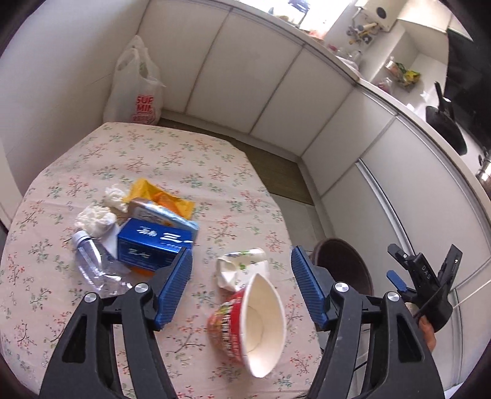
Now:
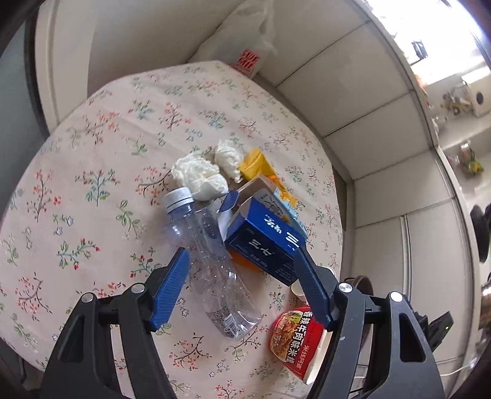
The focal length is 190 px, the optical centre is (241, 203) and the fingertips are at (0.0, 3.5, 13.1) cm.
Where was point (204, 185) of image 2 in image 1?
[95, 224]
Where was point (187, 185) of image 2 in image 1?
[85, 229]
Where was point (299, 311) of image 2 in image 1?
[227, 302]
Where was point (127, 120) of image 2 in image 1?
[48, 202]
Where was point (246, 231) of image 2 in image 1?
[122, 244]
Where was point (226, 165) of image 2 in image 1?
[113, 204]
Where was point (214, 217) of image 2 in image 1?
[104, 244]
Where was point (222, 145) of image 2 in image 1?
[108, 190]
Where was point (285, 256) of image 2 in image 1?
[161, 253]
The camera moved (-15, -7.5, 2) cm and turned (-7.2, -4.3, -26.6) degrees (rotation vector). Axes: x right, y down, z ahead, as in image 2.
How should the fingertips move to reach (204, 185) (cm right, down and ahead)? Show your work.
Match in image 1: (95, 224)
Lens distortion: too large to triangulate
Depth ≈ 22.2 cm
Right of the camera ≈ -4.5 cm
Down from the camera ≈ -2.1 cm
Offset = (right, down, depth) - fingertips = (-4.5, -2.1, 22.2) - (0.0, 3.5, 13.1) = (-4.5, -5.6, 9.1) cm
Between the fingers? no
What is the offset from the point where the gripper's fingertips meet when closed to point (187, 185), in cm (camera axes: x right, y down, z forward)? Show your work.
Match in image 1: (85, 229)
Lens distortion: too large to triangulate
Depth ≈ 21.8 cm
Right of the camera ≈ -6.5 cm
Down from the camera ≈ -2.1 cm
Offset = (right, down, depth) - fingertips = (-6.5, -2.1, 21.8) - (0.0, 3.5, 13.1) = (-6.5, -5.6, 8.7) cm
Between the fingers? no
